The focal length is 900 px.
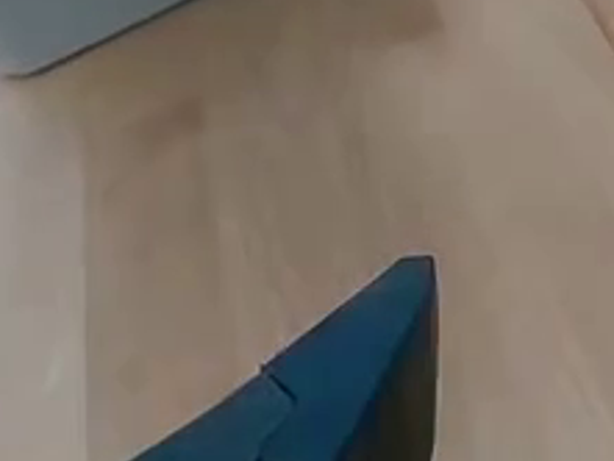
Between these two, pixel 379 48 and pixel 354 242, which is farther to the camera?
pixel 379 48

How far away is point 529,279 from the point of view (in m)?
0.241

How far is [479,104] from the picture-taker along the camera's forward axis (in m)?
0.282

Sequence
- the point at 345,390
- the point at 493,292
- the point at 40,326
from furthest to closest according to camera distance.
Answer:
the point at 40,326
the point at 493,292
the point at 345,390

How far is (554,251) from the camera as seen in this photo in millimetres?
242

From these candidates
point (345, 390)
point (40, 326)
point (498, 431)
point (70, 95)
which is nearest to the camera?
point (345, 390)

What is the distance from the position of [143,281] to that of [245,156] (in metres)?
0.053

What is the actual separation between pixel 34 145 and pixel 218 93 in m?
0.077

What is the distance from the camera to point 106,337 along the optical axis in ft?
0.970

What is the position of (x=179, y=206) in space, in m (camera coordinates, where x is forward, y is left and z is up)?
(0.314, 0.041, 0.008)

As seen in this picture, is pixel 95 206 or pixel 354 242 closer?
pixel 354 242

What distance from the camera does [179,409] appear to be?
10.56 inches

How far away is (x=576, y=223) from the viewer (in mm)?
243

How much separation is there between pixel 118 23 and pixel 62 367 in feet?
0.485

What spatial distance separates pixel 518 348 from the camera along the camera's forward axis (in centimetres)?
23.2

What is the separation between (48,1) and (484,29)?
17.0 cm

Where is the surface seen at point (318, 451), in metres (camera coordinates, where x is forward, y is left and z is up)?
(0.064, -0.001, -0.015)

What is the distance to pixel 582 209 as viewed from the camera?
245 millimetres

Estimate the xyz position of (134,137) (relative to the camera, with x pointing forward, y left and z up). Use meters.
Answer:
(0.344, 0.061, 0.035)

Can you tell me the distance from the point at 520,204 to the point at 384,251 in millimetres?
42

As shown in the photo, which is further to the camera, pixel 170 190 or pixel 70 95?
pixel 70 95

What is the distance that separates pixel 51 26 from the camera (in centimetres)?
37.0

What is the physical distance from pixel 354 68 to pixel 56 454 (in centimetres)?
15.2
